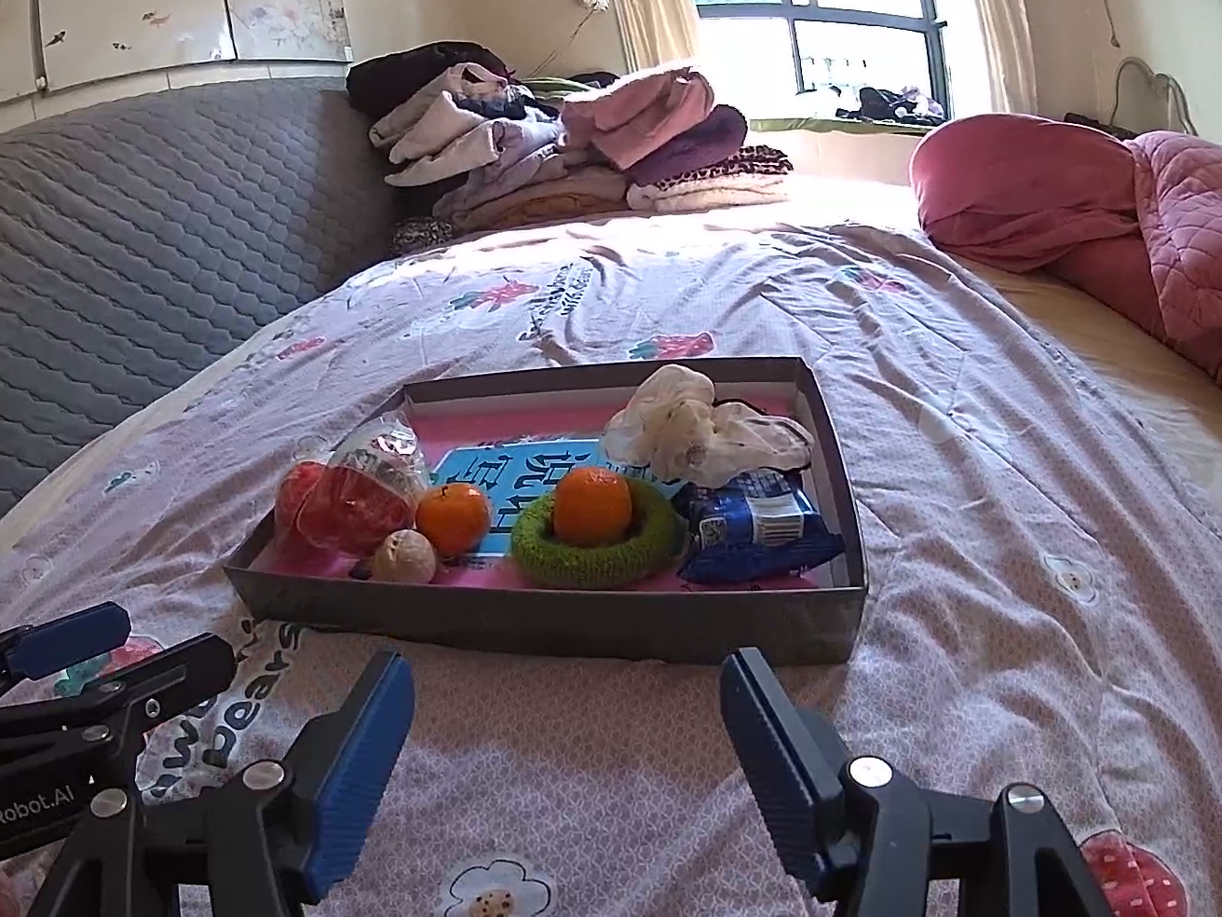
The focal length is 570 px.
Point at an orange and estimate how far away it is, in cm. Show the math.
Location: (594, 503)
Edges: (553, 506), (631, 506)
Span in pixels = 631 − 553 = 78 px
Actual span ≈ 3.5 cm
Distance = focal length × actual span / span in pixels = 570 × 3.5 / 78 = 25.6 cm
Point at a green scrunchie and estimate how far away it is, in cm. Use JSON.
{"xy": [563, 567], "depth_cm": 23.5}
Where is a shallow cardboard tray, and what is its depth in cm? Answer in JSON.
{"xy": [807, 625], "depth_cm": 18.8}
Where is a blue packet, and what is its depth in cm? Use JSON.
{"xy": [750, 528], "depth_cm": 21.8}
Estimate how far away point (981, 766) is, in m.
0.14
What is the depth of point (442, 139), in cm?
114.2
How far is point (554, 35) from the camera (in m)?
2.02
